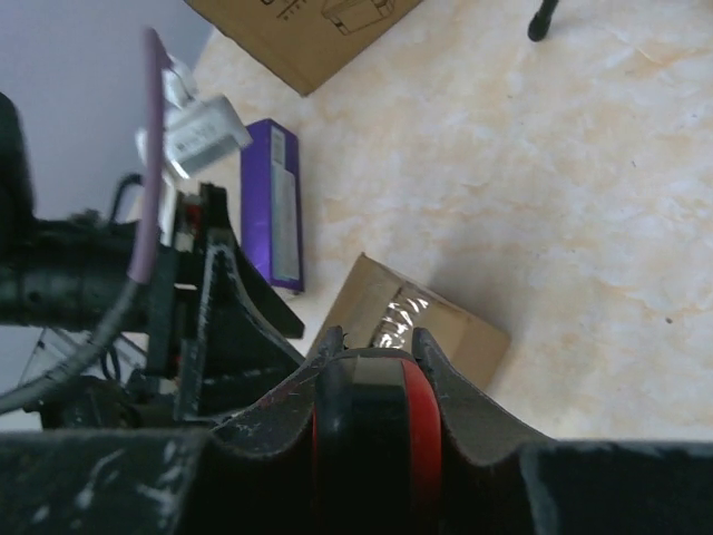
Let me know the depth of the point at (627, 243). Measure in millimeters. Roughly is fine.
359mm
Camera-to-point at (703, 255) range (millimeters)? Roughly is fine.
330mm
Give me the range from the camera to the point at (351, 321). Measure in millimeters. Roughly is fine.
333mm
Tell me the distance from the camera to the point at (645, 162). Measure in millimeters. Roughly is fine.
365mm
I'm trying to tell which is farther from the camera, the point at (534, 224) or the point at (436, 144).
the point at (436, 144)
